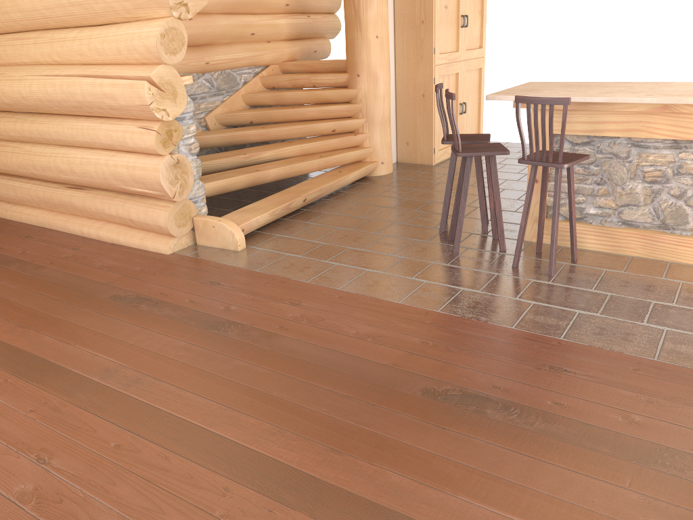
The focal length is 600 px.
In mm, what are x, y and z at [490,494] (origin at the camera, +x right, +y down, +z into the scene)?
(594, 969, 2479)

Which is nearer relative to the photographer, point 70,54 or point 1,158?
point 70,54

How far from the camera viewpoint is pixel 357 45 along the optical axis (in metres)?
7.39

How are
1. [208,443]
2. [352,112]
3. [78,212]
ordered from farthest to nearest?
[352,112], [78,212], [208,443]

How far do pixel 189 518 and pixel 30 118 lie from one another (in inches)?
202

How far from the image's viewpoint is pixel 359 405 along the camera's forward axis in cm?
311

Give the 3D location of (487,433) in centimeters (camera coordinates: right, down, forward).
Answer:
(67, 82, 285)

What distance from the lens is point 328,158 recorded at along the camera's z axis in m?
7.17

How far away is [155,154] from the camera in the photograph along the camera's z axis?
5190 millimetres

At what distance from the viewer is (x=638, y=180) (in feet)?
15.5

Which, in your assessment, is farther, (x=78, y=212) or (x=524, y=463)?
(x=78, y=212)

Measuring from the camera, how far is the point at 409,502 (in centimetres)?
246

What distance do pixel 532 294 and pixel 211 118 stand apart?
4658mm

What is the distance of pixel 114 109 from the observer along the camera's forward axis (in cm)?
523

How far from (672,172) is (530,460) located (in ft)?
9.73

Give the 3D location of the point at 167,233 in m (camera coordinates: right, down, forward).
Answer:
(-1.62, -0.24, 5.42)

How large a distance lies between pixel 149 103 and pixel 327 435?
332 cm

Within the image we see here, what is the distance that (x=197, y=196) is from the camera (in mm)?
5626

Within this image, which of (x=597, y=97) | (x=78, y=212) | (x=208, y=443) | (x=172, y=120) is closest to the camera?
(x=208, y=443)

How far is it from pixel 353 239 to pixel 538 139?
6.39 ft

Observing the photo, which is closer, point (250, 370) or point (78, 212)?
point (250, 370)

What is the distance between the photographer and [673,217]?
4.63 metres

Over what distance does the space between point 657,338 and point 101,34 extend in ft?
16.2
